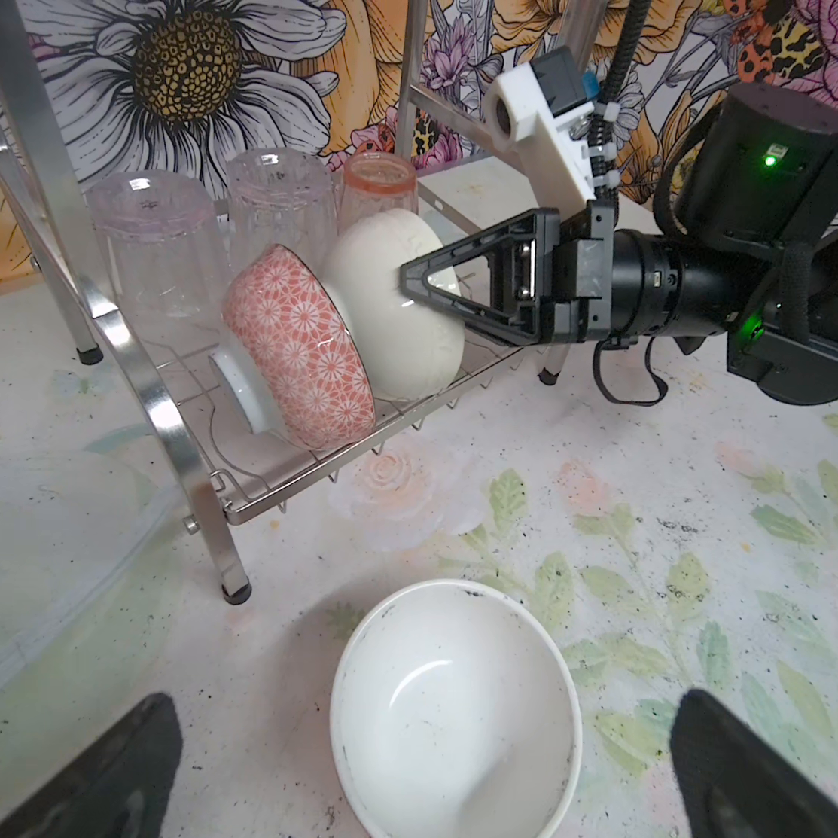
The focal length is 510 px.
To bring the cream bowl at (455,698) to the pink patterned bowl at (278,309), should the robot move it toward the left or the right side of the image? left
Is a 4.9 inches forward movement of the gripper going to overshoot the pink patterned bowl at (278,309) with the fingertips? no
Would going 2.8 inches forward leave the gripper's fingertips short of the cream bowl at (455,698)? yes
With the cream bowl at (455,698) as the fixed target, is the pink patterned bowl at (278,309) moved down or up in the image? down
